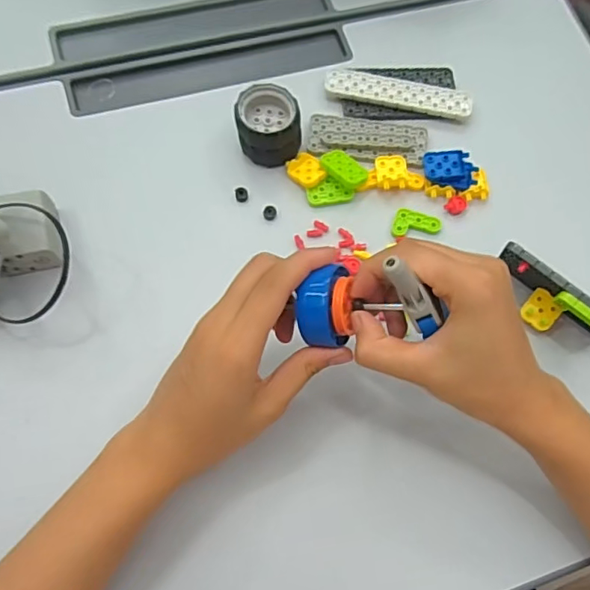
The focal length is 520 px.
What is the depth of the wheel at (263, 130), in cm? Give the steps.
Edges: (266, 82), (266, 168)
Physical size ≈ 6.8 cm
Size in pixels = 168 − 82 = 86 px
Depth = focal length × physical size ÷ size in pixels = 520 × 6.8 ÷ 86 = 41.1 cm
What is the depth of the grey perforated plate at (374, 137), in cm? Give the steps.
Edges: (305, 133), (428, 146)
Physical size ≈ 10.2 cm
Size in pixels = √((428 − 305)² + (146 − 133)²) = 124 px
Depth = focal length × physical size ÷ size in pixels = 520 × 10.2 ÷ 124 = 42.8 cm
